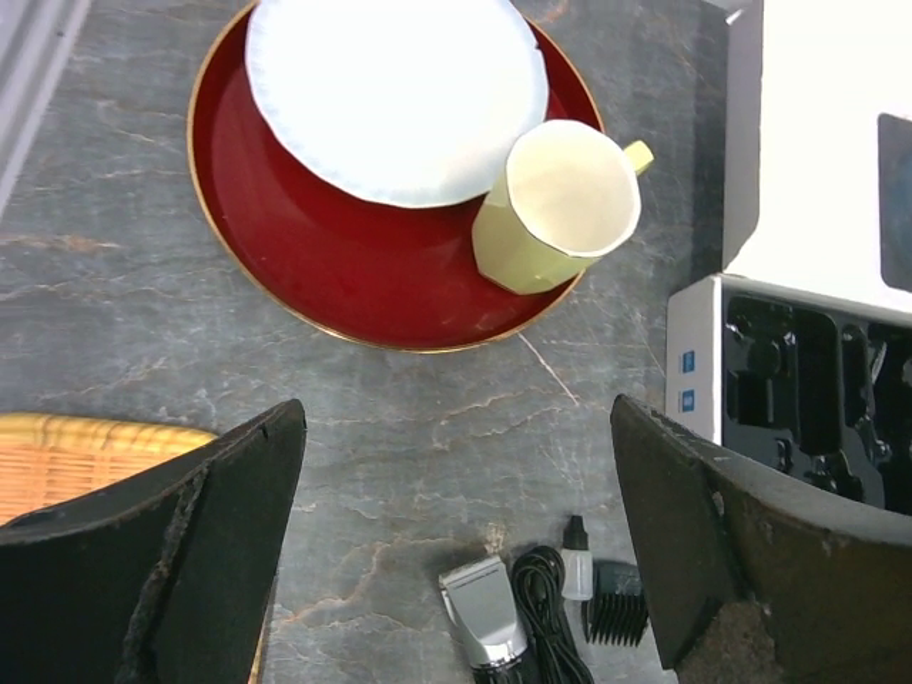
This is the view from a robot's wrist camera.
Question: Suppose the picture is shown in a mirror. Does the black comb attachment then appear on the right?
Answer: no

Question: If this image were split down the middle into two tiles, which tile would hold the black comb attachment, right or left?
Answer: right

